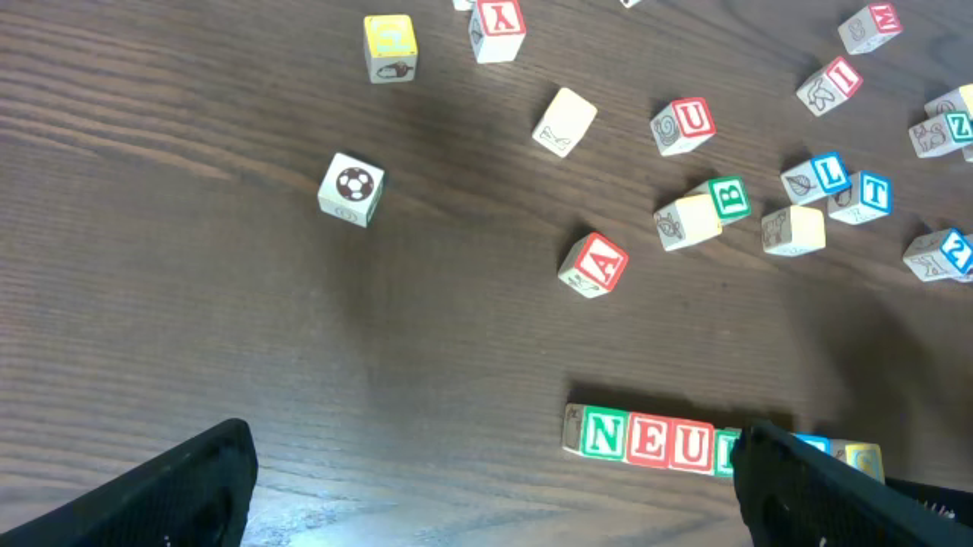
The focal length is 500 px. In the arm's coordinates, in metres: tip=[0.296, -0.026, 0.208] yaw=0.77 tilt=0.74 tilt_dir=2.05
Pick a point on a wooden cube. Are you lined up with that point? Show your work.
Wooden cube: pixel (389, 35)
Where the gripper would land, going straight down: (396, 412)
Error right in the picture ≈ -0.021 m
Error up in the picture ≈ 0.233 m
Picture right, in the arm's axes = (cos(yaw), sin(yaw)) = (cos(0.77), sin(0.77)) = (0.718, 0.696)
Picture up, in the arm's axes = (-sin(yaw), cos(yaw)) = (-0.696, 0.718)
Move = error right · picture right + error up · picture up = -0.021 · (0.718, 0.696) + 0.233 · (-0.696, 0.718) = (-0.177, 0.153) m
Goal = tip + move = (0.296, -0.026) + (-0.177, 0.153) = (0.119, 0.127) m
Length of the move = √((-0.177)² + 0.153²) = 0.234 m
Lined up (within 0.02 m)? 0.234 ≥ 0.02, so no
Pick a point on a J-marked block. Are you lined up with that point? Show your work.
J-marked block: pixel (558, 131)
Where the gripper would land, going straight down: (396, 412)
Error right in the picture ≈ 0.096 m
Error up in the picture ≈ 0.187 m
Picture right, in the arm's axes = (cos(yaw), sin(yaw)) = (cos(0.77), sin(0.77)) = (0.718, 0.696)
Picture up, in the arm's axes = (-sin(yaw), cos(yaw)) = (-0.696, 0.718)
Move = error right · picture right + error up · picture up = 0.096 · (0.718, 0.696) + 0.187 · (-0.696, 0.718) = (-0.061, 0.201) m
Goal = tip + move = (0.296, -0.026) + (-0.061, 0.201) = (0.235, 0.175) m
Length of the move = √((-0.061)² + 0.201²) = 0.210 m
Lined up (within 0.02 m)? 0.210 ≥ 0.02, so no
